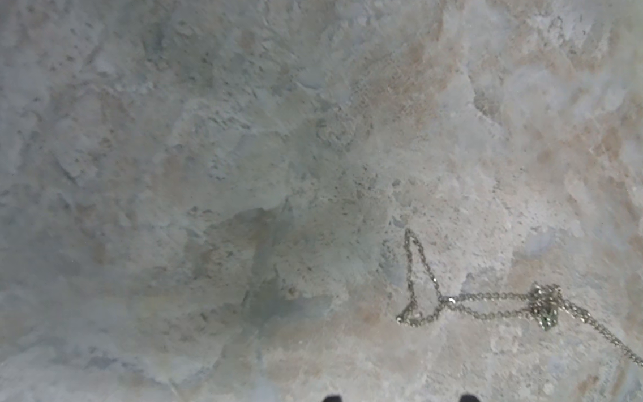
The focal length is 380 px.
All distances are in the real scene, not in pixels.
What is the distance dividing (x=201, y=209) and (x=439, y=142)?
79 mm

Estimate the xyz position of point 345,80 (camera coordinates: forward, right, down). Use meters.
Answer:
(0.123, 0.009, -0.037)

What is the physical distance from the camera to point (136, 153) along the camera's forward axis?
0.378ft

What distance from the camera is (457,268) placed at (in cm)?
13.4

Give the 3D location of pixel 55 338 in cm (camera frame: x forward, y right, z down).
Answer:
(11.4, -6.6, 3.3)

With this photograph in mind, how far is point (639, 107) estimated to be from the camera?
14.7 centimetres

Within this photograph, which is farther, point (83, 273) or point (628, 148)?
point (628, 148)

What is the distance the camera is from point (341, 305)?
0.416 feet

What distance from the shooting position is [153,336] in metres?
0.118

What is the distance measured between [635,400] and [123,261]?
8.44 inches

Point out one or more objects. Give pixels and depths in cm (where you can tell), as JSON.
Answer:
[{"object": "table", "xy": [158, 82], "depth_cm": 11.5}, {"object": "necklace", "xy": [504, 308]}]

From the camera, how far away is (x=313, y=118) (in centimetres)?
12.2

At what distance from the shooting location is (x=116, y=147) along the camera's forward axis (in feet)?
0.375

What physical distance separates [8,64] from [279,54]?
6.4cm

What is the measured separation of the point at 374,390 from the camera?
130 mm

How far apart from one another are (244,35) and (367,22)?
3.8 centimetres

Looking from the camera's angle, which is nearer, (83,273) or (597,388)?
(83,273)
